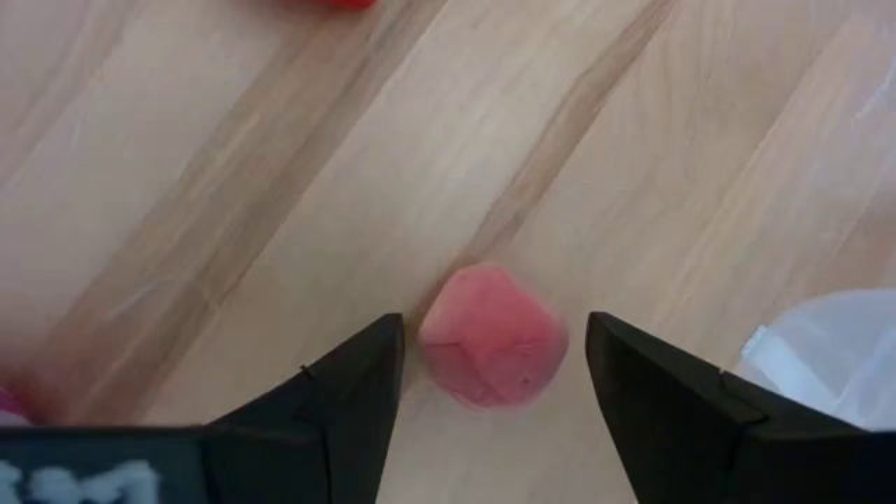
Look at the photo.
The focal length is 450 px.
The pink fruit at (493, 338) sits 2 mm from the gripper's fingertips.
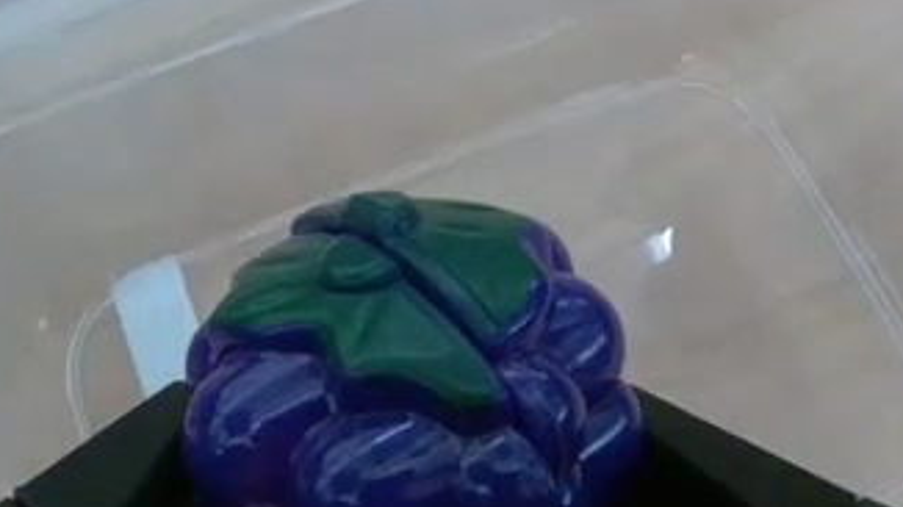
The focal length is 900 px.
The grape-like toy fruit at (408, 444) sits 35 mm from the gripper's fingertips.
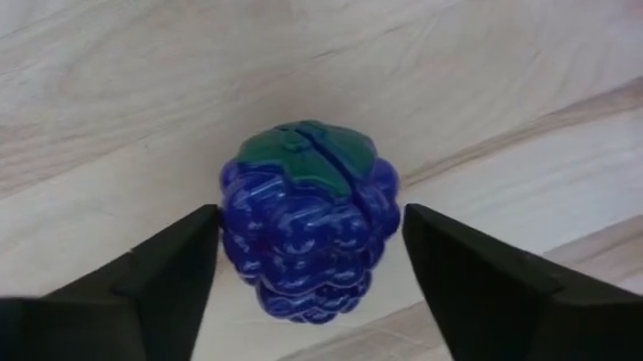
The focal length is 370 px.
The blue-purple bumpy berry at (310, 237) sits 30 mm from the gripper's fingertips.
